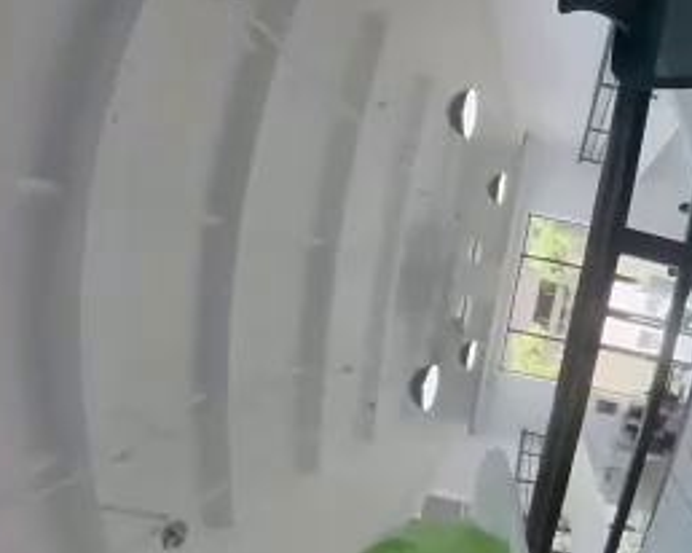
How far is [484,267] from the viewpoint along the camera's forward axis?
15.725 ft

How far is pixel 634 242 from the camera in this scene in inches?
27.29

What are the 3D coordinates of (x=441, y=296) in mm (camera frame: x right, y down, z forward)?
(1120, 223, 4943)

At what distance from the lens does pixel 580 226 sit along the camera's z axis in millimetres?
4534

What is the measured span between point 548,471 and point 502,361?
431.7 cm

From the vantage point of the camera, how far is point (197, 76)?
249.2cm

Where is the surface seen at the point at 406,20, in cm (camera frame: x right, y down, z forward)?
(38.5, -242.0, 379.7)

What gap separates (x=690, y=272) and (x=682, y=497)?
0.46 metres

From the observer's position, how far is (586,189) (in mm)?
4464

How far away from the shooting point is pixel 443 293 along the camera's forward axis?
4929 mm

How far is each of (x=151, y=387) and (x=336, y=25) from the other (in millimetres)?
2942

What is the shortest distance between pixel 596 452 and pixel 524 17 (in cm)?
476.7

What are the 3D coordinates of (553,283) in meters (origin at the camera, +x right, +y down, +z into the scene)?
(2.476, -0.001, 4.601)

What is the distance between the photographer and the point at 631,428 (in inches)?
148.47

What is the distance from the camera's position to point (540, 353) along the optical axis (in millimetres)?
4554

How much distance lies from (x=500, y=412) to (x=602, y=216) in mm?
4468

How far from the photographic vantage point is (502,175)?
4.79 metres
